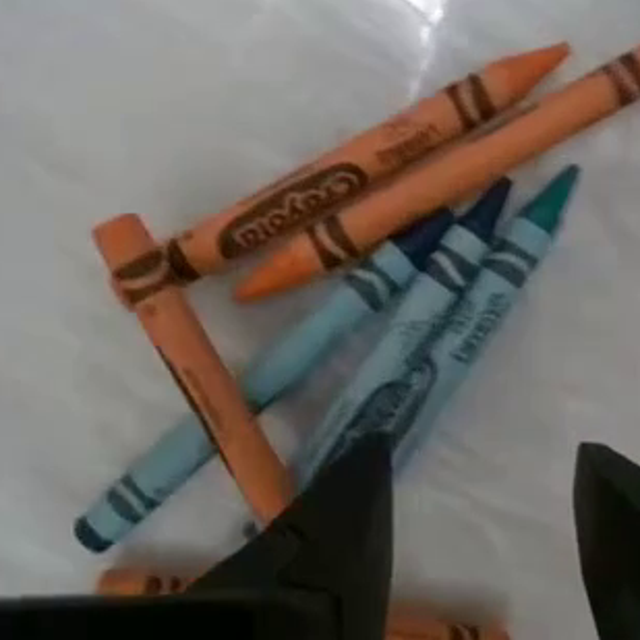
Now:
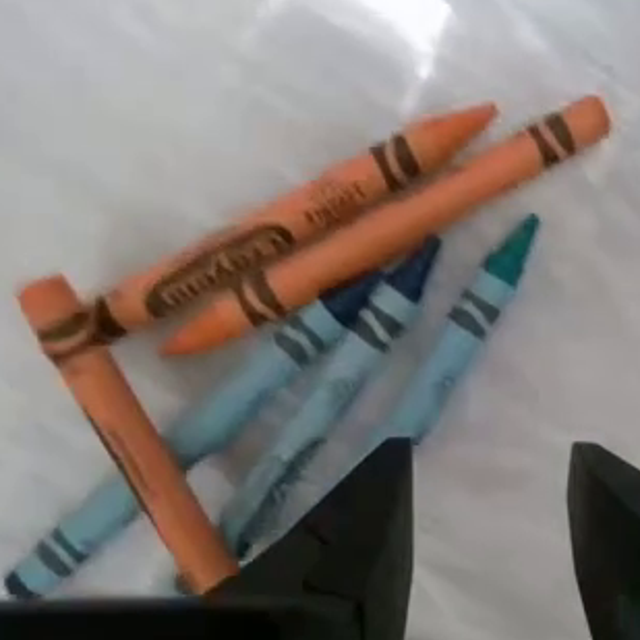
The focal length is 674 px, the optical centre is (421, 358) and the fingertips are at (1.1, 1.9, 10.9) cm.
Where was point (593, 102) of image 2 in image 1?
out of view
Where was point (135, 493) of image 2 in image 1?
[210, 436]
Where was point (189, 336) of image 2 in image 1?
[262, 278]
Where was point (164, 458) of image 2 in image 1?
[237, 401]
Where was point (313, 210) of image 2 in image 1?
[387, 150]
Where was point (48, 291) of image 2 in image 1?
[123, 230]
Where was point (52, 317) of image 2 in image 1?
[128, 257]
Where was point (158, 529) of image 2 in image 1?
[232, 472]
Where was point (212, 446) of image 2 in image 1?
[281, 391]
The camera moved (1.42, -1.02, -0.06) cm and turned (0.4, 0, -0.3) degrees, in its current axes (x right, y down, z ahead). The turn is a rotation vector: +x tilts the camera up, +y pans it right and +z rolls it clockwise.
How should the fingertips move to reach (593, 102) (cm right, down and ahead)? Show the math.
Match in image 1: out of view, so can't triangulate
Depth by eye ≈ 12.7 cm
Right of the camera = (x − centre x) × depth / focal length = (593 − 421) × 12.7 / 674 = 3.2 cm
Down from the camera = (y − centre y) × depth / focal length = (102 − 358) × 12.7 / 674 = -4.8 cm
From the fingertips = (right, down, depth) − fingertips = (3.2, -4.8, 12.7) − (1.1, 1.9, 10.9) = (2.1, -6.7, 1.8) cm
Would closing now pinch that exact spot? no
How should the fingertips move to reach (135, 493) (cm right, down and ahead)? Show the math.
Match in image 1: (210, 436)
Lens distortion: small
Without the rotation = (210, 436) rotated by (-0.4, 0, 0.3) degrees = (209, 440)
Parallax in x = 209 − 135 = 74 px
Pixels from centre = 209 − 421 = -212 px
Depth = (focal length × move right − pixels from centre × move ahead) / parallax = (674 × 1.42 − (-212) × (-0.06)) / 74 = (957.08 − 12.72) / 74 = 944.36 / 74 = 12.8 cm
Right of the camera = (x − centre x) × depth / focal length = (135 − 421) × 12.8 / 674 = -5.4 cm
Down from the camera = (y − centre y) × depth / focal length = (493 − 358) × 12.8 / 674 = 2.6 cm
From the fingertips = (right, down, depth) − fingertips = (-5.4, 2.6, 12.8) − (1.1, 1.9, 10.9) = (-6.5, 0.7, 1.9) cm
Would closing now pinch that exact spot? no
